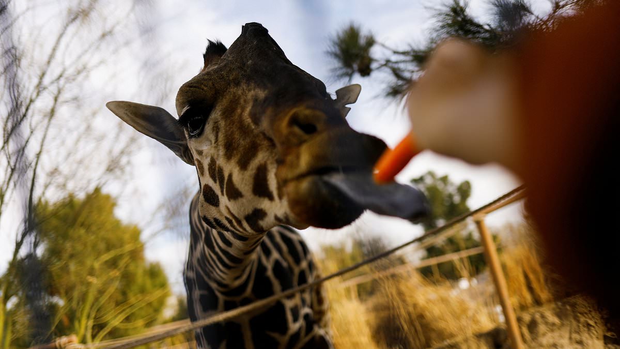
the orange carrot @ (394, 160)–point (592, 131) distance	8.8 in
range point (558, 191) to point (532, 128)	3.0 in
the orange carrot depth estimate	28.8 in
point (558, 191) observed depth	26.1 in
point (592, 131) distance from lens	25.7 in
